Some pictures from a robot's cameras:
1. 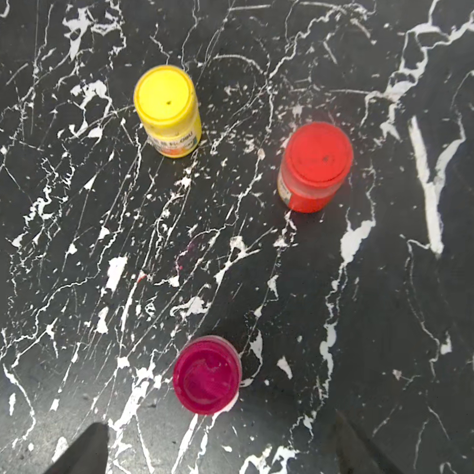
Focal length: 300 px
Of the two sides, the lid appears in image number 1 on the right.
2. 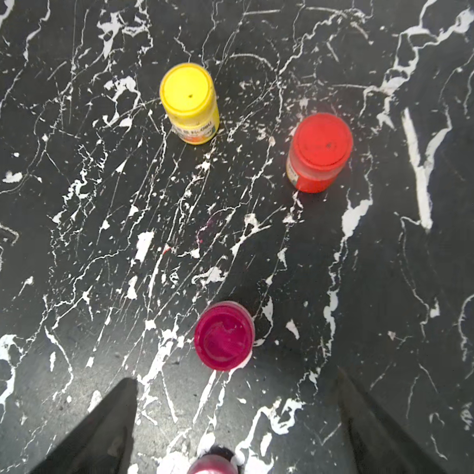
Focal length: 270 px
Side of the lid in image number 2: right.
